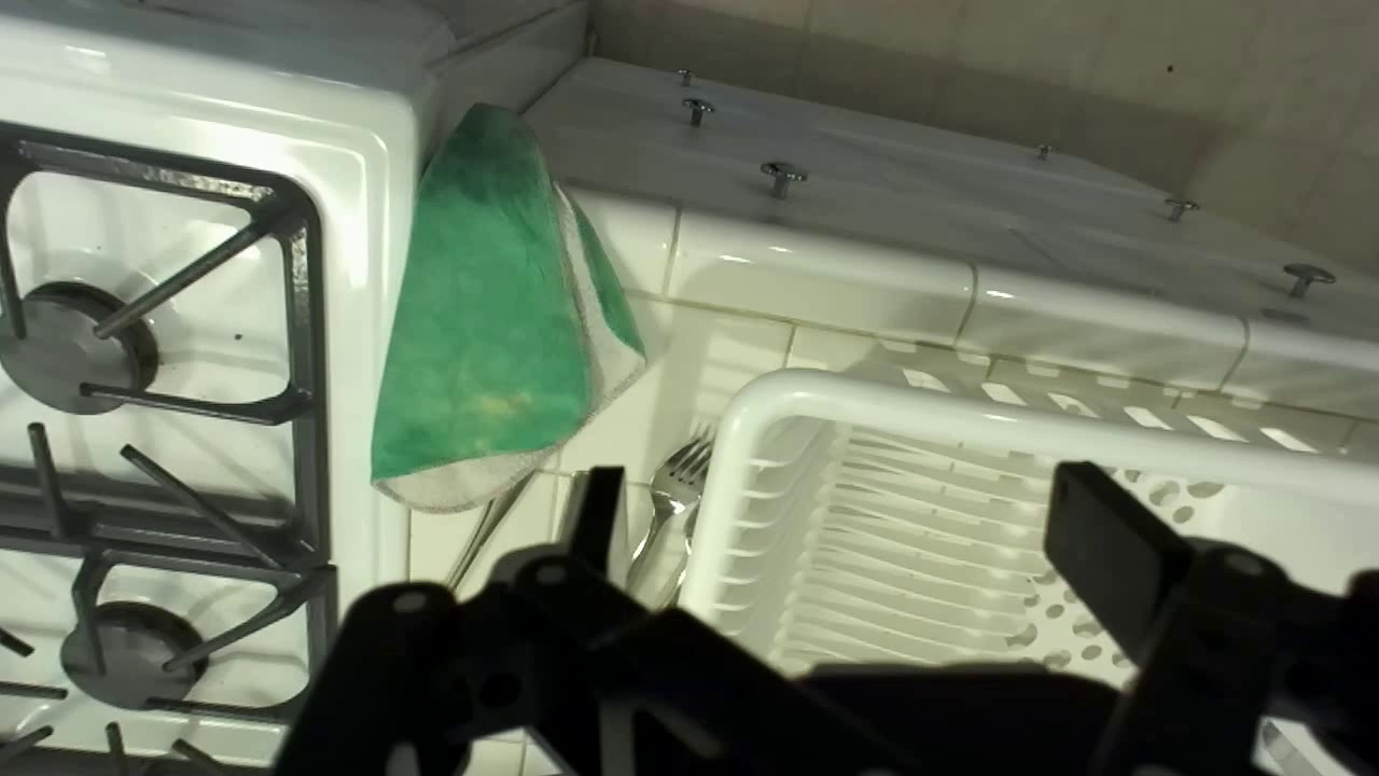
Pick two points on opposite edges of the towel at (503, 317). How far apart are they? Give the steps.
Actual size ≈ 12.1 cm
Opposite edges: (400, 297), (642, 344)
Size in the image = √((642 − 400)² + (344 − 297)²) = 247 px
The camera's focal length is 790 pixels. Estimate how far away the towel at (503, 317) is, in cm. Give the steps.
Depth = focal length × actual size ÷ size in the image = 790 × 12.1 ÷ 247 = 38.7 cm
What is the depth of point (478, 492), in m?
0.446
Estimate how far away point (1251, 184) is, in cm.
129.4
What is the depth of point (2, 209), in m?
0.361
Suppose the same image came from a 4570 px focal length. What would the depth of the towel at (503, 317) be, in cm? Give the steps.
Depth = focal length × actual size ÷ size in the image = 4570 × 12.1 ÷ 247 = 223.9 cm
